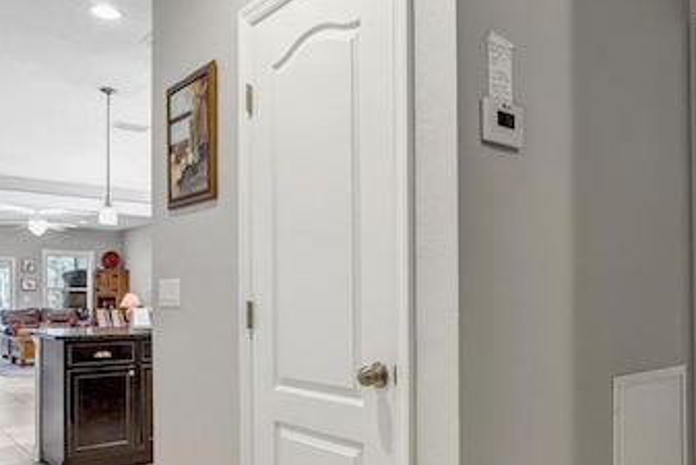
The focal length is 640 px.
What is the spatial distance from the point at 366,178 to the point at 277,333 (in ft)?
2.00

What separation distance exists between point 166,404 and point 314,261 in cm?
126

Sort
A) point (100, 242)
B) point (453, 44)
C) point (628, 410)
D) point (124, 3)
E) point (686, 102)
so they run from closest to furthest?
point (453, 44), point (628, 410), point (686, 102), point (124, 3), point (100, 242)

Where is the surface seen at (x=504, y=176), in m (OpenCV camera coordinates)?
(0.39, -0.13, 1.58)

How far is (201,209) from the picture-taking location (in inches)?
101

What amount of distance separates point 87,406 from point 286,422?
2.72 meters

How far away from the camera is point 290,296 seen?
199 centimetres

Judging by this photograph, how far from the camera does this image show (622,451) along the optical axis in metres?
1.84

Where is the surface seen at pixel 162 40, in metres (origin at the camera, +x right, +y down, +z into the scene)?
(-0.78, -0.80, 2.91)

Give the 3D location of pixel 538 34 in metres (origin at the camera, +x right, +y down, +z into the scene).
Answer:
(0.50, -0.51, 1.72)

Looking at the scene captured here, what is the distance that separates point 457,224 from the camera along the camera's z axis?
57.6 inches

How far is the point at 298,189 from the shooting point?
1989 millimetres

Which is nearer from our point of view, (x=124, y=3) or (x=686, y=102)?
(x=686, y=102)

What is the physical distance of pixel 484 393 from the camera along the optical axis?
1468 mm

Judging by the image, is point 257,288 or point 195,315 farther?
point 195,315

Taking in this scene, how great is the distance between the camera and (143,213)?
10813 millimetres

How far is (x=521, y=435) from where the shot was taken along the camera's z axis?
1.55 metres

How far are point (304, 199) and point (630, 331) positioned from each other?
109 cm

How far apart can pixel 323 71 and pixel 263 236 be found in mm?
554

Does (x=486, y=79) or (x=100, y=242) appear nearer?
(x=486, y=79)

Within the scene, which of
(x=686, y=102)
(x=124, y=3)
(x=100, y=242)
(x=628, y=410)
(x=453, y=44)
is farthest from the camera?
(x=100, y=242)

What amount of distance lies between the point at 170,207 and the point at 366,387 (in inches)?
56.7

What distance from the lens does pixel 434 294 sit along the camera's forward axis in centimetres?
150
